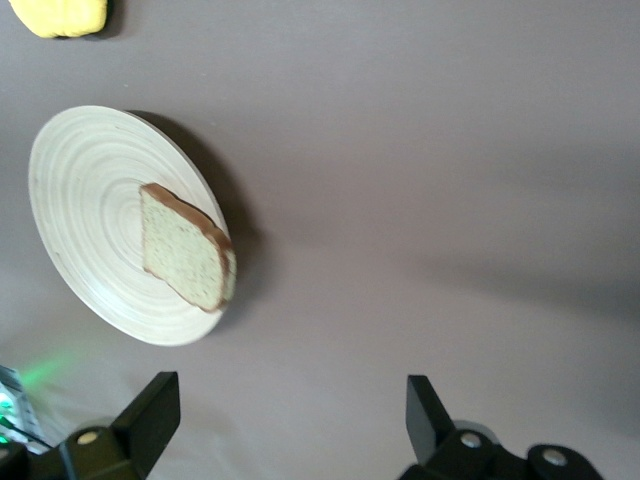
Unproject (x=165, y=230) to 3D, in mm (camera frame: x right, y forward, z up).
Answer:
(-174, 427, 12)

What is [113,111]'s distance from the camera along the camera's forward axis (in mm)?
388

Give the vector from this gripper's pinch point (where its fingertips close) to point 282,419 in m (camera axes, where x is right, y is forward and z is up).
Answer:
(-0.045, 0.371, -0.187)

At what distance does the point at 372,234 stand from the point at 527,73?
0.183 meters

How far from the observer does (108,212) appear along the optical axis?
48.9cm

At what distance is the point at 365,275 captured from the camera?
0.401 m

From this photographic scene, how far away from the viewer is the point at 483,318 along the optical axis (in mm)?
370

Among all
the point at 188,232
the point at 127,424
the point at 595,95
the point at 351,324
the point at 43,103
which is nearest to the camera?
the point at 127,424

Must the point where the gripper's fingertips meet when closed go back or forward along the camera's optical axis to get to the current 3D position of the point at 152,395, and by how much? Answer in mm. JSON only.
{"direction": "back", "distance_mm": 36}

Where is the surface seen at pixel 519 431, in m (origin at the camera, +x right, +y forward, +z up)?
(0.207, 0.404, -0.200)

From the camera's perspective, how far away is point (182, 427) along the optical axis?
637mm

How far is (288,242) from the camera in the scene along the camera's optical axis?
16.54 inches

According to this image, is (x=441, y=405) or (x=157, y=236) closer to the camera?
(x=441, y=405)

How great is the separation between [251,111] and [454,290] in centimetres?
26.3

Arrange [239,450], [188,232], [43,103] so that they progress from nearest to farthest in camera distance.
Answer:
[188,232]
[43,103]
[239,450]

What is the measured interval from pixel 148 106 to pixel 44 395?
2.276 ft

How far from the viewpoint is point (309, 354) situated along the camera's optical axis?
0.471 metres

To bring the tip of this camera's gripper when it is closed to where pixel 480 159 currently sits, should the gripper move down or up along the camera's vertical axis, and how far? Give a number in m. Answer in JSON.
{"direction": "up", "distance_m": 0.128}

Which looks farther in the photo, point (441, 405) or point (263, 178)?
point (263, 178)

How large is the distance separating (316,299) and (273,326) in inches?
3.05

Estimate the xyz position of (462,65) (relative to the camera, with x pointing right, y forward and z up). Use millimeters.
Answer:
(109, 298, 137)

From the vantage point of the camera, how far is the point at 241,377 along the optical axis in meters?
0.534

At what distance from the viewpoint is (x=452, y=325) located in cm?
38.5

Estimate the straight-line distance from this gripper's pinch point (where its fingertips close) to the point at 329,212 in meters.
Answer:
0.242

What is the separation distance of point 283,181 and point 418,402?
0.977 ft

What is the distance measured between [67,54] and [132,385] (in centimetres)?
50.0
